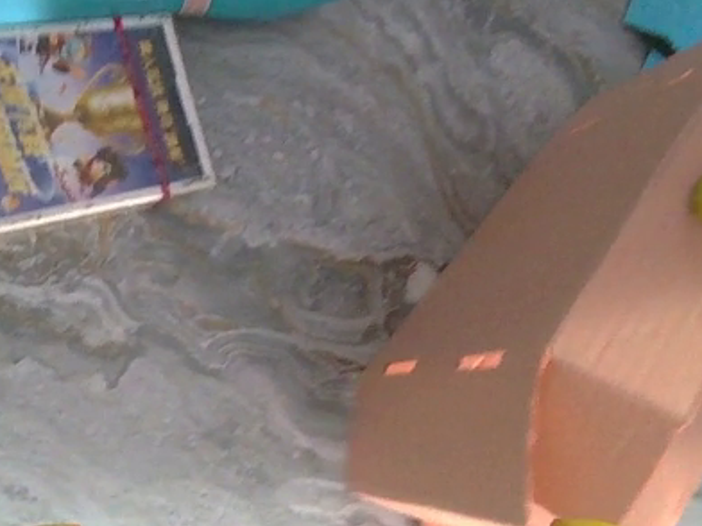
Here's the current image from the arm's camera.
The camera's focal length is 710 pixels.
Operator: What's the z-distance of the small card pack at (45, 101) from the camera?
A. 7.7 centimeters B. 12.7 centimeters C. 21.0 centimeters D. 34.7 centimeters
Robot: C
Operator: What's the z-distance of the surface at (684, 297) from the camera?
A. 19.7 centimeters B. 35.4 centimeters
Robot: A
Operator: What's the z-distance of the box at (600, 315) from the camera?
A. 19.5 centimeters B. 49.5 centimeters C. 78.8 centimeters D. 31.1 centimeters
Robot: A
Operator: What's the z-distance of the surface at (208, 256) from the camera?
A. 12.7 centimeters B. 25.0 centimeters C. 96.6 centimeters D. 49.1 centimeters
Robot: B
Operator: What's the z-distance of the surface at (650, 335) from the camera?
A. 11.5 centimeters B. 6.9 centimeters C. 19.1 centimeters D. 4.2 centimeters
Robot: C
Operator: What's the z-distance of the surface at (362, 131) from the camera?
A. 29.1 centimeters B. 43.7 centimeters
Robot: A
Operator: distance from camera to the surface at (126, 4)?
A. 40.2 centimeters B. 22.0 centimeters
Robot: B
